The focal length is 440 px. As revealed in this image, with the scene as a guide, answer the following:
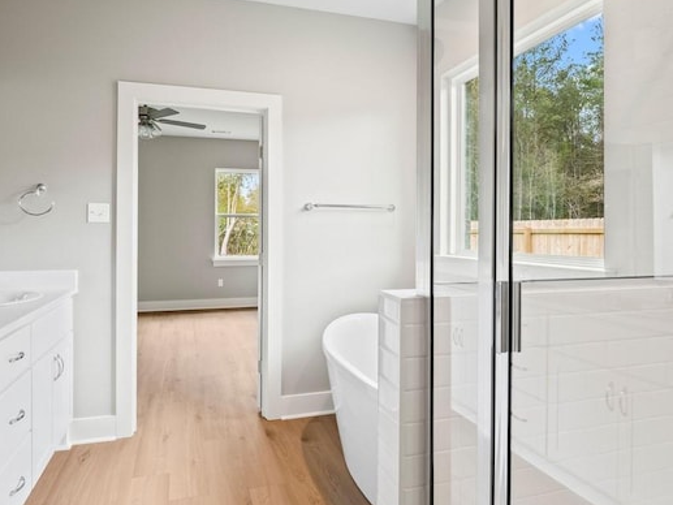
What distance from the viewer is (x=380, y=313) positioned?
4.50 feet

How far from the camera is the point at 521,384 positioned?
1047mm

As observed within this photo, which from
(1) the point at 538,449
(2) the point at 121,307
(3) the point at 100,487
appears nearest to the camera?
(1) the point at 538,449

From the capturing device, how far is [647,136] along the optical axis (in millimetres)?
1054

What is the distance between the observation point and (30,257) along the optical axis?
2320 mm

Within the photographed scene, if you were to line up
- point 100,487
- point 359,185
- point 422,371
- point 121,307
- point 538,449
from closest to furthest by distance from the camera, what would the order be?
1. point 538,449
2. point 422,371
3. point 100,487
4. point 121,307
5. point 359,185

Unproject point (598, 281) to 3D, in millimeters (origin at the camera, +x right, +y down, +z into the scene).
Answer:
(594, 66, 1057)

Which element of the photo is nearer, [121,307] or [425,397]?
[425,397]

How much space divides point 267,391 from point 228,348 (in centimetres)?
178

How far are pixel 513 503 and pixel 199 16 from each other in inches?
110

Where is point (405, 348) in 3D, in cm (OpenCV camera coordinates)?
(19, 27, 127)

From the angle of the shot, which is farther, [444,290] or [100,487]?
[100,487]

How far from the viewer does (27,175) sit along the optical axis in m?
2.31

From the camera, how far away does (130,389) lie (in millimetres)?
2513

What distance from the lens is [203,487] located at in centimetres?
201

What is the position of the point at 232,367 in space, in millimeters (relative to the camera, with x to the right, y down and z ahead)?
(-902, 990, 3793)

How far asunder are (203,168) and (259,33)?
3.94 m

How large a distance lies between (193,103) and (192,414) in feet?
6.33

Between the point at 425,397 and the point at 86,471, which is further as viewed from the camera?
the point at 86,471

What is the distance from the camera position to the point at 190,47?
2.58 meters

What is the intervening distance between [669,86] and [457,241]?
22.8 inches

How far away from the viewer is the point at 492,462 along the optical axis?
108 centimetres

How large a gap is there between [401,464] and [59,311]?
5.91 feet
